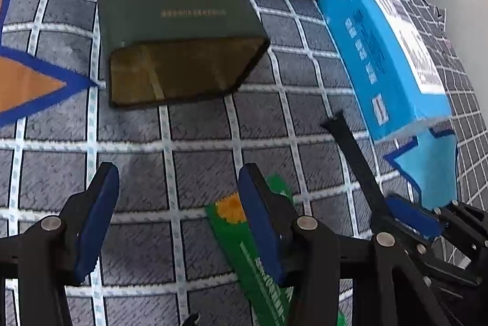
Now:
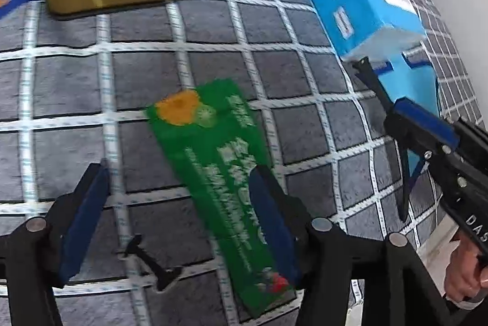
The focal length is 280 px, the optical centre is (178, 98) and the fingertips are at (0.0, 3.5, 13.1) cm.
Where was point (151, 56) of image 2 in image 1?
[210, 155]
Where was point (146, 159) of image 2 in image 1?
[203, 251]
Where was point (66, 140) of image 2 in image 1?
[132, 235]
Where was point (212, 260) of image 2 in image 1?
out of view
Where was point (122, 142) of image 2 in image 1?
[185, 237]
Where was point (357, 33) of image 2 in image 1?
[391, 121]
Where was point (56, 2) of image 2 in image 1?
[117, 93]
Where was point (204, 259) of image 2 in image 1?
out of view
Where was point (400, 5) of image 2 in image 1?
[433, 91]
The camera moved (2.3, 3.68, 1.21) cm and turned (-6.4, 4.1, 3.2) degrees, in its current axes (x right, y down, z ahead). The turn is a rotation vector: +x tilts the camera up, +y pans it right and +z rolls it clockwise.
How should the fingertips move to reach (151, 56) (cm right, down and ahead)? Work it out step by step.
Same point in image 1: (210, 155)
Lens distortion: small
With the camera's turn undone = (210, 155) rotated by (6.4, -4.1, -3.2) degrees = (192, 122)
Shift in y = 122 - 56 = 66 px
Pixels from centre = 122 - 98 = 24 px
Depth = (focal length * move down - pixels from centre * move ahead) / shift = (280 * 3.68 - 24 * 1.21) / 66 = (1030.4 - 29.04) / 66 = 1001.36 / 66 = 15.2 cm
Right of the camera = (x - centre x) * depth / focal length = (151 - 178) * 15.2 / 280 = -1.5 cm
Down from the camera = (y - centre y) * depth / focal length = (56 - 98) * 15.2 / 280 = -2.3 cm
From the fingertips = (right, down, depth) - fingertips = (-1.5, -2.3, 15.2) - (0.0, 3.5, 13.1) = (-1.5, -5.8, 2.1) cm
Between the fingers? no
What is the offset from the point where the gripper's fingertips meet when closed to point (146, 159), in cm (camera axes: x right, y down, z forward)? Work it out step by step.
Same point in image 1: (203, 251)
Lens distortion: too large to triangulate
Estimated depth: about 12.8 cm
Right of the camera = (x - centre x) * depth / focal length = (146 - 178) * 12.8 / 280 = -1.5 cm
Down from the camera = (y - centre y) * depth / focal length = (159 - 98) * 12.8 / 280 = 2.8 cm
From the fingertips = (right, down, depth) - fingertips = (-1.5, 2.8, 12.8) - (0.0, 3.5, 13.1) = (-1.5, -0.7, -0.3) cm
Between the fingers? yes
